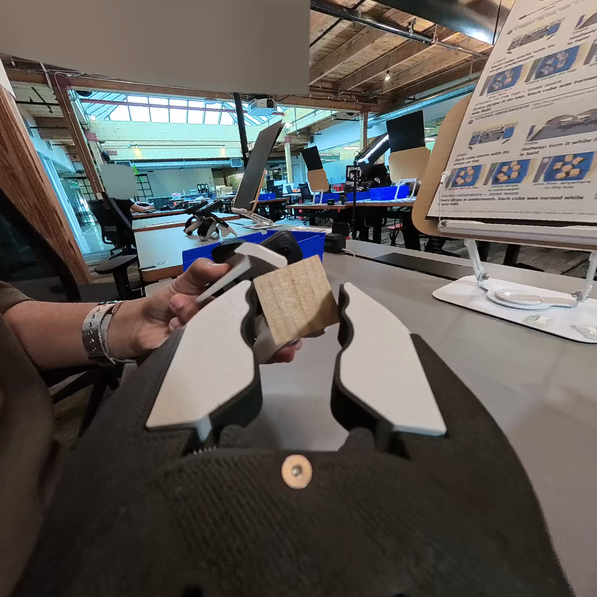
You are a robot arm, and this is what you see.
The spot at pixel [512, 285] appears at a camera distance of 0.487 m.
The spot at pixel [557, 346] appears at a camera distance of 0.322 m.
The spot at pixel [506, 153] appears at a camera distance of 0.358 m.
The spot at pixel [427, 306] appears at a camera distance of 0.451 m.
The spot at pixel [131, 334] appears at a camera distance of 0.251 m.
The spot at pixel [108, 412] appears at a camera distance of 0.065 m.
